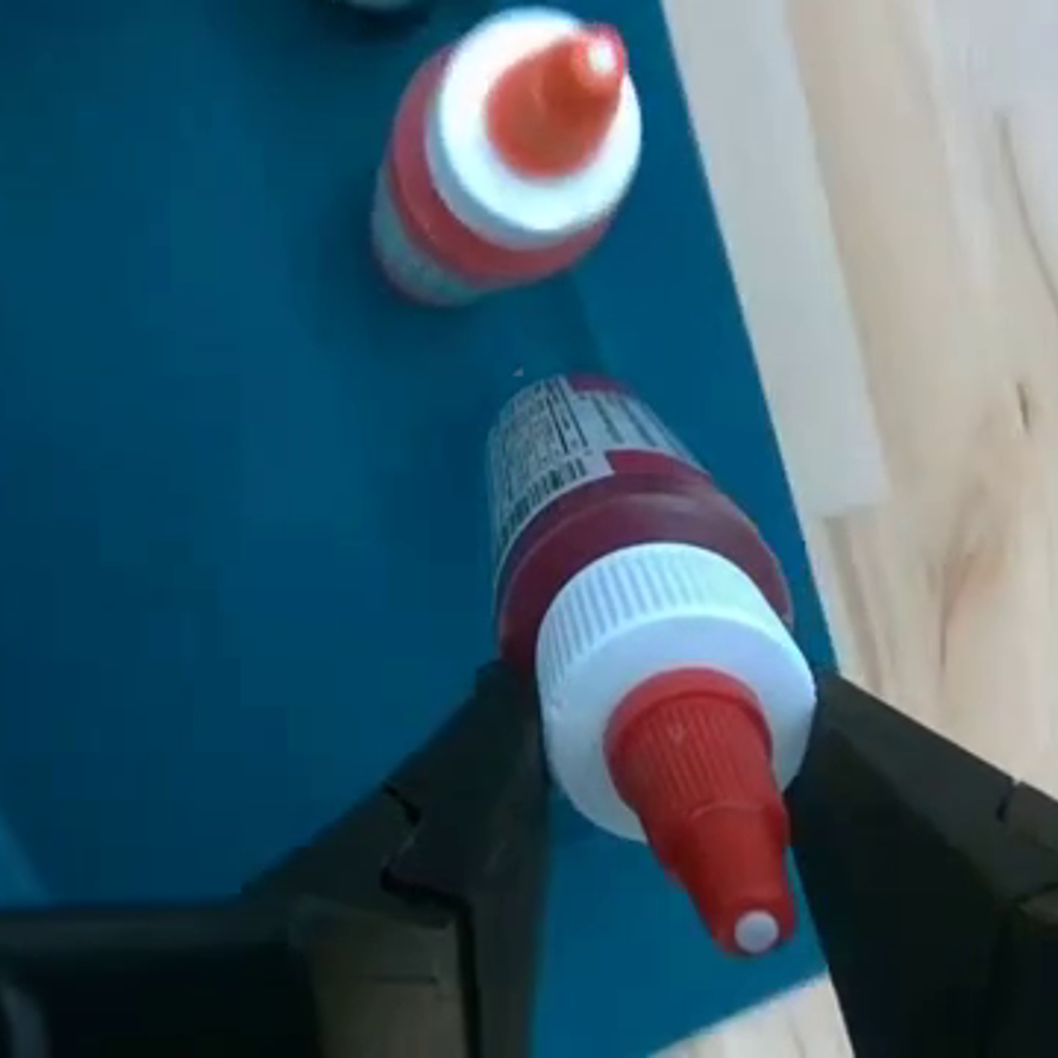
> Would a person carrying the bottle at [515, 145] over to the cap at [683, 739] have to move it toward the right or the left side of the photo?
right
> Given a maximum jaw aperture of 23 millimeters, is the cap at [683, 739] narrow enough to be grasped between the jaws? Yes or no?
yes
